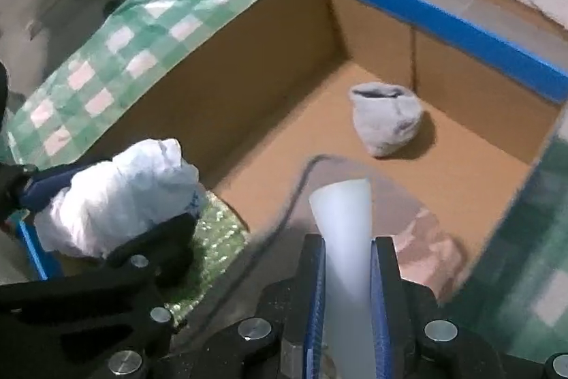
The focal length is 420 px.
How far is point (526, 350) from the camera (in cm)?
23.2
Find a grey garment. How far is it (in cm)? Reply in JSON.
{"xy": [385, 110], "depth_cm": 30.9}
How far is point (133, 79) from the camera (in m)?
0.444
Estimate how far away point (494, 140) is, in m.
0.326
